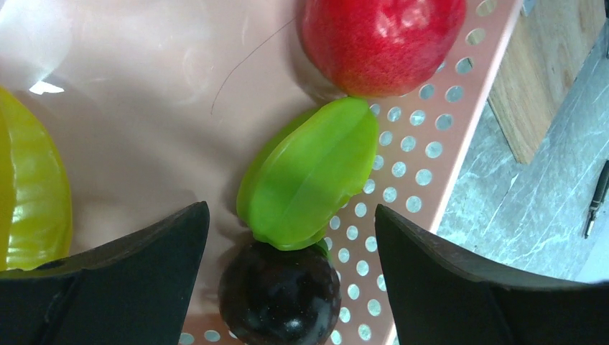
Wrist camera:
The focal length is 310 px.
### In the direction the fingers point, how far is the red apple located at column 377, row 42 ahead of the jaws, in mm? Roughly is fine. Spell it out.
forty-two millimetres

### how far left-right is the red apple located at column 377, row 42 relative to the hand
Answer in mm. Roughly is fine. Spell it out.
right by thirty-six millimetres

